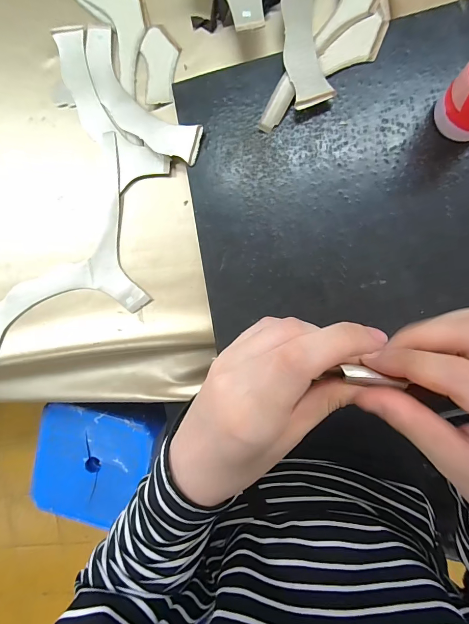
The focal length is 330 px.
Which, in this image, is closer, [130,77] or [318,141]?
[318,141]

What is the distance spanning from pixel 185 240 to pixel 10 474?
1306mm

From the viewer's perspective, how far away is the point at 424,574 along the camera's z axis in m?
0.248

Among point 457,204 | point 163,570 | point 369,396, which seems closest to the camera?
point 369,396

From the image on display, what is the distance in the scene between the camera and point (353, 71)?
0.302m

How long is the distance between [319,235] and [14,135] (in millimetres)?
358

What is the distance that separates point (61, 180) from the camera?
1.221 feet

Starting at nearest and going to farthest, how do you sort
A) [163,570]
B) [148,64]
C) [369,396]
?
[369,396] < [163,570] < [148,64]

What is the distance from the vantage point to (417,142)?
0.298m

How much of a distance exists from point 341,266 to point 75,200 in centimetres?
29.8

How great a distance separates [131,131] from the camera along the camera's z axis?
34.9 cm

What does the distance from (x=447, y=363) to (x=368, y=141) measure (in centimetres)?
24.3

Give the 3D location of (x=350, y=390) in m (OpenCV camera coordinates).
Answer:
(0.060, 0.040, 0.170)

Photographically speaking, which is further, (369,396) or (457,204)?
(457,204)

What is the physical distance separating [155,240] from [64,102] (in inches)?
6.92

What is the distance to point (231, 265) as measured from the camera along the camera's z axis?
328 millimetres

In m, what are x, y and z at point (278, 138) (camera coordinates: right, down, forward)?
(0.042, -0.166, 0.313)

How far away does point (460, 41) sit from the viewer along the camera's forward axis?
11.28 inches

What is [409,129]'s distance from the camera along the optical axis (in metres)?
0.299

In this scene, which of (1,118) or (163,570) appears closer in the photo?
(163,570)

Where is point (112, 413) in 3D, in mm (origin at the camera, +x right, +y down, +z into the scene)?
(-252, 210, 680)

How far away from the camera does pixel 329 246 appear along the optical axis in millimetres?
317

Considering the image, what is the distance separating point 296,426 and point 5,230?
15.53 inches
